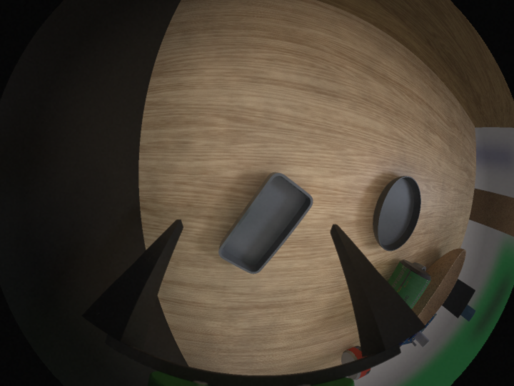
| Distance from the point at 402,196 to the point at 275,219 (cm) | 17.1 |
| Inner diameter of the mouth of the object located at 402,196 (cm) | 9.4 |
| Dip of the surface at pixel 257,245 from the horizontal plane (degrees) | 0 |
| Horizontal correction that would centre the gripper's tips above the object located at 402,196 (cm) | 18.3 |
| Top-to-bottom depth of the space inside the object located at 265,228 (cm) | 1.2 |
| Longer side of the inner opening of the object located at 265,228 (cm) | 8.4 |
